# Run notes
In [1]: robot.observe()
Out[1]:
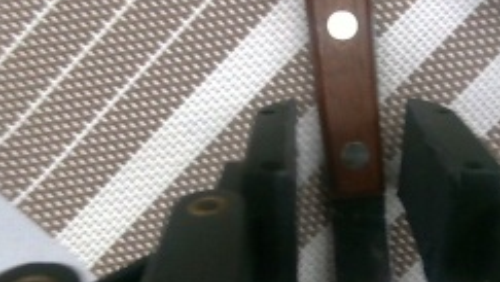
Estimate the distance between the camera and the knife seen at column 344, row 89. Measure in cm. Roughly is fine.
approximately 9 centimeters
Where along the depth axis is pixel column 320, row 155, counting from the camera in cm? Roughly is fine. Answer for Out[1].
approximately 10 centimeters
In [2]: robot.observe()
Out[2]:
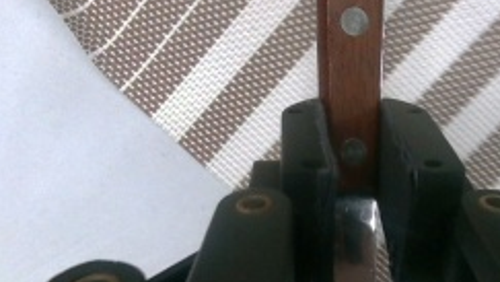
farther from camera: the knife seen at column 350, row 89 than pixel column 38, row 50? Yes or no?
no
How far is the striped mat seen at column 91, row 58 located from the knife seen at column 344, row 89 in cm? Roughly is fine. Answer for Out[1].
approximately 6 centimeters
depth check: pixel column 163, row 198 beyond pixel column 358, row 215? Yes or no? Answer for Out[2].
yes
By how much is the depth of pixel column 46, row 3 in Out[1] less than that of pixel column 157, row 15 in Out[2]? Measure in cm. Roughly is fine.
3 centimeters
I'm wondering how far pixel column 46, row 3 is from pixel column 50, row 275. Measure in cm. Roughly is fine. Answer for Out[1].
approximately 7 centimeters
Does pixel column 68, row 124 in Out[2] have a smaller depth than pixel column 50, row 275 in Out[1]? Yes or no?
no
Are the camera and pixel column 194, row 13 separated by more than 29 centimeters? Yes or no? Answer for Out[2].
no
